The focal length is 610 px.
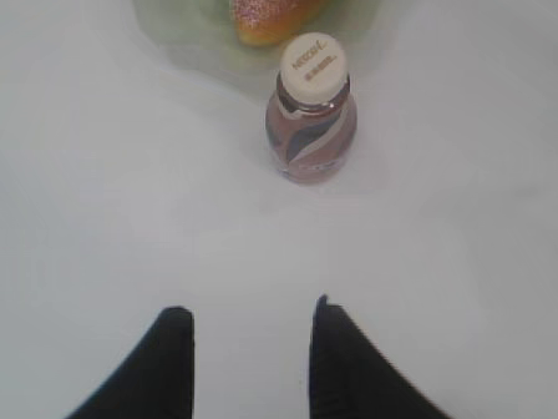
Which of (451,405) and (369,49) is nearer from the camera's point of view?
(451,405)

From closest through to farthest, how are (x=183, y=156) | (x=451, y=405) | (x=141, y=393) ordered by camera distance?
(x=141, y=393) → (x=451, y=405) → (x=183, y=156)

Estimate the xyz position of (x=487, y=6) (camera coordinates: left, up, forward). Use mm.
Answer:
(-153, 149, 460)

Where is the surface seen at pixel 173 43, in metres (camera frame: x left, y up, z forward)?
(0.074, 0.117, 0.425)

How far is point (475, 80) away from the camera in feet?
1.485

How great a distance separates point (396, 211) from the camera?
0.441 m

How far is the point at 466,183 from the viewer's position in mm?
442

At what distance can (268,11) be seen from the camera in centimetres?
41.5

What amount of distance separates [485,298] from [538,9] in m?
0.213

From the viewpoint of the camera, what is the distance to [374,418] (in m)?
0.082

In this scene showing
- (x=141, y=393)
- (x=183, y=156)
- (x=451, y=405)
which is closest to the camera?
(x=141, y=393)

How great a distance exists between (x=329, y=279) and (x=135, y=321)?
0.142 m

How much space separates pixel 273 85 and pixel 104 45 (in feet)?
0.450

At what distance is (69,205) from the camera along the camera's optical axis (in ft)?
1.482

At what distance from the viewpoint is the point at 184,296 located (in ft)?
1.439

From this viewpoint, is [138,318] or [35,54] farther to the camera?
[35,54]

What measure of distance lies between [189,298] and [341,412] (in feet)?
1.163

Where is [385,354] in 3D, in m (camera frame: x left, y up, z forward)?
(-0.072, -0.098, 0.428)

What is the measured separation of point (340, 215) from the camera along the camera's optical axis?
44.2 cm

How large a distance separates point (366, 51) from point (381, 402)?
0.403m

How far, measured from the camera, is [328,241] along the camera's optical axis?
440mm

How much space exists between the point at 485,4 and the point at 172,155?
25.6 centimetres
